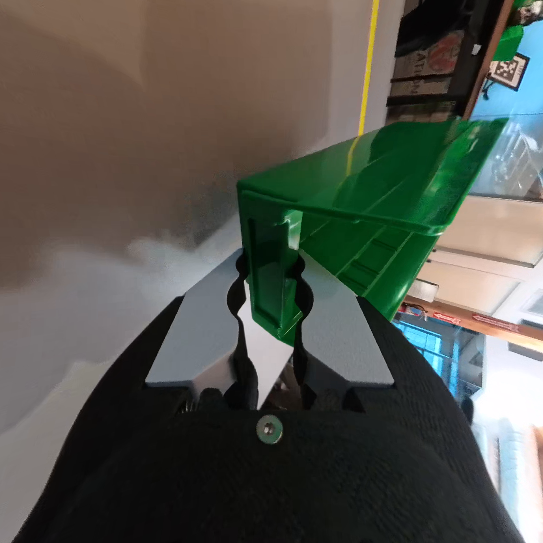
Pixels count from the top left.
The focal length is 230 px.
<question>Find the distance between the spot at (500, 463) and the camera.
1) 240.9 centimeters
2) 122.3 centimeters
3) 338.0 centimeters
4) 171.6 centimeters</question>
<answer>3</answer>
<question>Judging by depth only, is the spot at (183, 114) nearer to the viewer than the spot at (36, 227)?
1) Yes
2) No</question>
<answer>2</answer>
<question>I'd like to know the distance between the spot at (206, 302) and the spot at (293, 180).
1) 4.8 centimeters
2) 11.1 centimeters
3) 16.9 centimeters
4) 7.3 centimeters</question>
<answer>4</answer>
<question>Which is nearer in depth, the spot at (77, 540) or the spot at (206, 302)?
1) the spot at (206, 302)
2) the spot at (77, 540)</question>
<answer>2</answer>
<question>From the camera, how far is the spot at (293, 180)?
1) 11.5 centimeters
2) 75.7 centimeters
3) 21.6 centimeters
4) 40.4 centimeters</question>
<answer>1</answer>
